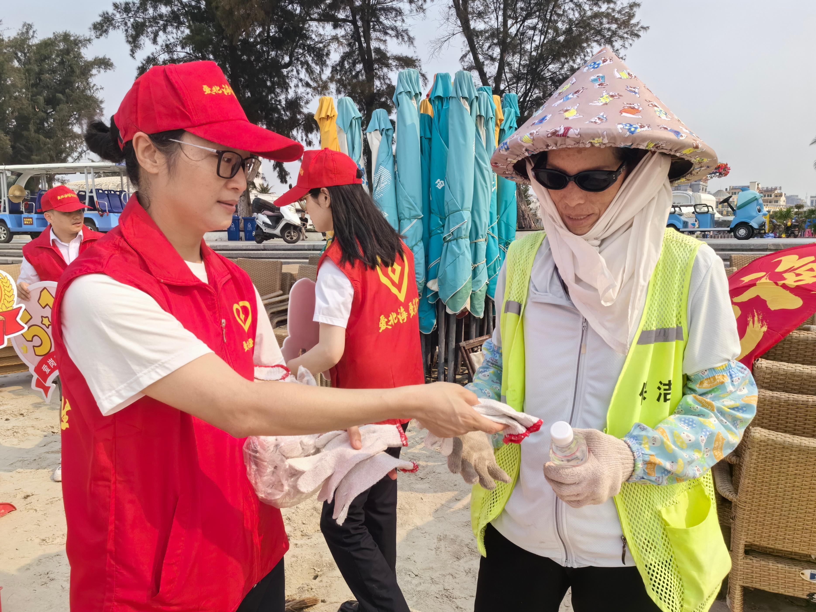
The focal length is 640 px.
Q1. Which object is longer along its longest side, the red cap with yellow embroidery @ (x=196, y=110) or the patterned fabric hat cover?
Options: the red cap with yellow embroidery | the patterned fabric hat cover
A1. the patterned fabric hat cover

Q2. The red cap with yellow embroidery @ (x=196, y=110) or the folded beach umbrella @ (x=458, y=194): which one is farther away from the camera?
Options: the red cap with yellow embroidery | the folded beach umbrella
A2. the folded beach umbrella

